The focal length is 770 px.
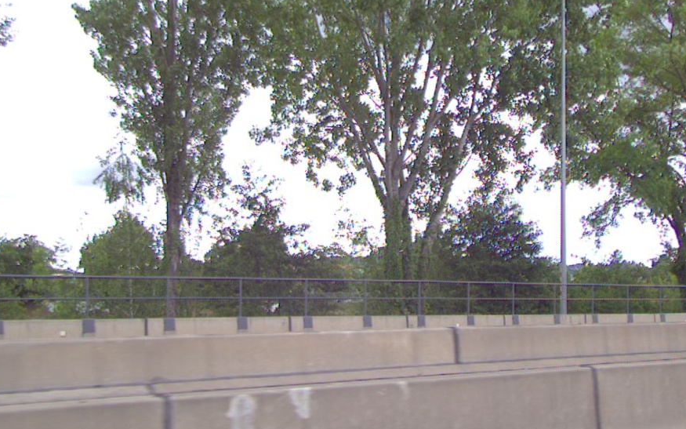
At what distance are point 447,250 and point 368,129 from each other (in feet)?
33.2

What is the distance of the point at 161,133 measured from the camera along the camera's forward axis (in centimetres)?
2088

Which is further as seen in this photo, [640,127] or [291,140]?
[640,127]

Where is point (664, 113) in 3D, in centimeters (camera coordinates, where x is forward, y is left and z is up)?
(3644, -1482, 444)

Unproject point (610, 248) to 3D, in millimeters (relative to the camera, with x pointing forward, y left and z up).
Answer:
(43273, -14829, -1842)

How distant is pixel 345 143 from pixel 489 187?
6476mm

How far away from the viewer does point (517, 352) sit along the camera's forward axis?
6.03 metres

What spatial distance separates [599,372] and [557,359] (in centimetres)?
47

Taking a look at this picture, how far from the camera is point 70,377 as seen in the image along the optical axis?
13.4 feet

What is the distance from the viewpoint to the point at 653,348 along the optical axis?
6860 mm

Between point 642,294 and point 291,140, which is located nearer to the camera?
point 291,140

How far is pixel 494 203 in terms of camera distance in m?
34.0

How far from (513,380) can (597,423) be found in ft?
3.02

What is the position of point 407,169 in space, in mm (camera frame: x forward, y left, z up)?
(26318, -2147, 1468)

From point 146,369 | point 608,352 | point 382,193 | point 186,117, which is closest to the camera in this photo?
point 146,369

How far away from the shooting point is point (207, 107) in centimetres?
2053

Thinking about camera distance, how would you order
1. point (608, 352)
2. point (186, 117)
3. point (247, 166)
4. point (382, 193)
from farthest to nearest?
point (247, 166) → point (382, 193) → point (186, 117) → point (608, 352)

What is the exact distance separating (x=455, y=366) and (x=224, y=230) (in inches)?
888

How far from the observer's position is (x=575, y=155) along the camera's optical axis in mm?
39730

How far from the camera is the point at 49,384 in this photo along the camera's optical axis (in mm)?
4006

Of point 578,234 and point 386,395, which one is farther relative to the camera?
point 578,234

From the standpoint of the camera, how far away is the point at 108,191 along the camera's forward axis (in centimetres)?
2491

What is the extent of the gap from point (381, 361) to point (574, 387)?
1.69 metres
